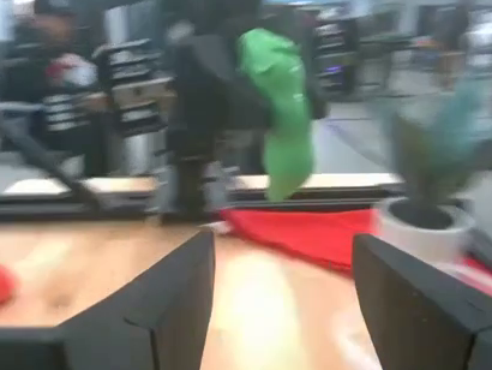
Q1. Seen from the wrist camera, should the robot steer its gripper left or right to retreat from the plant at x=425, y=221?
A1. left

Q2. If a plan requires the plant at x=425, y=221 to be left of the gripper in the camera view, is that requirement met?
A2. no

